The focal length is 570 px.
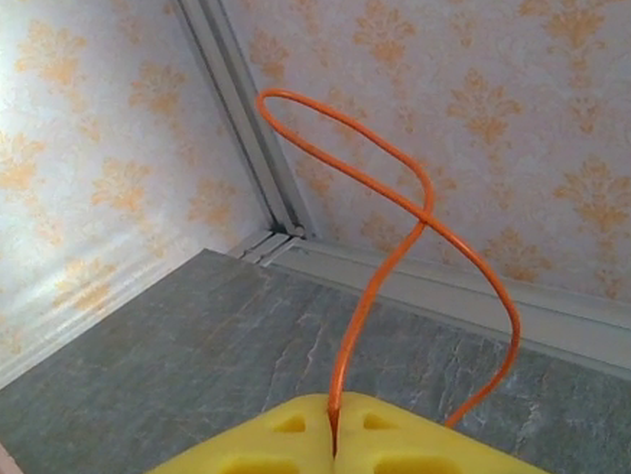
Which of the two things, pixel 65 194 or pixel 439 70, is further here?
pixel 65 194

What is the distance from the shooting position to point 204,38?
51.9 cm

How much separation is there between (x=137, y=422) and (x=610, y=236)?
1.073ft

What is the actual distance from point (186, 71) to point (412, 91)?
0.24 m

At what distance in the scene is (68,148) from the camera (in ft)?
1.59

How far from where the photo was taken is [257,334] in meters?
0.41

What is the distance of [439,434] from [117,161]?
0.49 meters

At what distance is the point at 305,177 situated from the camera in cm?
57.6

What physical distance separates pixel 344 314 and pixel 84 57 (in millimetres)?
312

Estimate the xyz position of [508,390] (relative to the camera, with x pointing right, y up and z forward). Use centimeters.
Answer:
(9.9, -7.8, 28.7)

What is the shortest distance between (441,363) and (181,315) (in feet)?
0.78

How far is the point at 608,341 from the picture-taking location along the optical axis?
319 millimetres

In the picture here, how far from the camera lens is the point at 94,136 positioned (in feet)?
1.62

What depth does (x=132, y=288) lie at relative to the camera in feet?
1.76

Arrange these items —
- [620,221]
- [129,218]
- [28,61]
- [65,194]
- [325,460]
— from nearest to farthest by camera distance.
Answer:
[325,460]
[620,221]
[28,61]
[65,194]
[129,218]

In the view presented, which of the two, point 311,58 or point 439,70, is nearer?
point 439,70

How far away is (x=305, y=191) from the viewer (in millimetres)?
591

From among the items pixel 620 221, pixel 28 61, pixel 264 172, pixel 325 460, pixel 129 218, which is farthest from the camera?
pixel 264 172

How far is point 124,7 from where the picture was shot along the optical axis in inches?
19.45

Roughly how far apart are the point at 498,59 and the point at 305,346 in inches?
8.77

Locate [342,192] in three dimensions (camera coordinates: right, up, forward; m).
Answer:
(0.027, 0.043, 0.546)

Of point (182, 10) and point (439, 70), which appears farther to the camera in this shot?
point (182, 10)

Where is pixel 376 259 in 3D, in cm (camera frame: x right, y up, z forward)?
(5.3, -1.9, 48.9)
